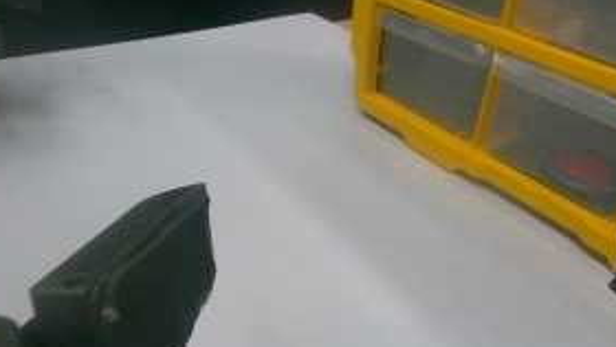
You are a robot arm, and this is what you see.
1. Could you estimate how far pixel (386, 113) is from the camera?
Approx. 42.3 cm.
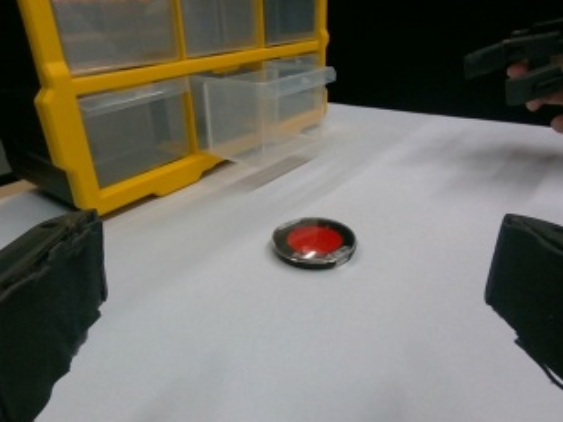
2. Could you estimate how far pixel (85, 117) is from the camera?
Approx. 30.2 cm.
